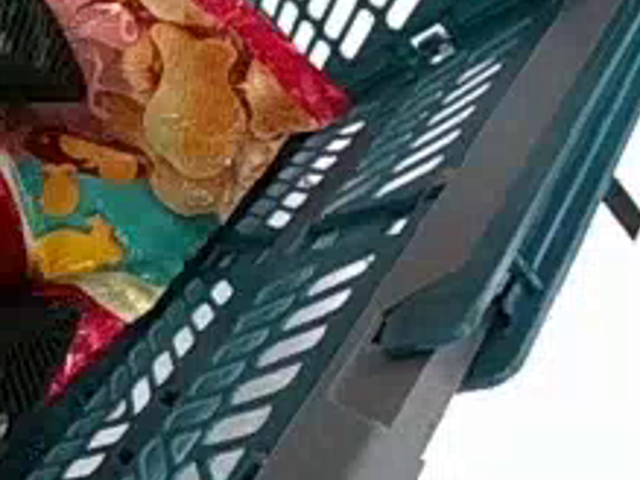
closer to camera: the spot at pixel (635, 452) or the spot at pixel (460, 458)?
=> the spot at pixel (460, 458)
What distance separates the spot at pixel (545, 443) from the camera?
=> 31.8 centimeters
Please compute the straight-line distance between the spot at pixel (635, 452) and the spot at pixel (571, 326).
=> 8.2 centimeters
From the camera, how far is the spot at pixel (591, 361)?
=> 34.3 centimeters
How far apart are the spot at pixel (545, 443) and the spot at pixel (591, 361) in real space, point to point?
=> 5.4 centimeters
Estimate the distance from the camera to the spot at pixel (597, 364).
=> 34.6 centimeters
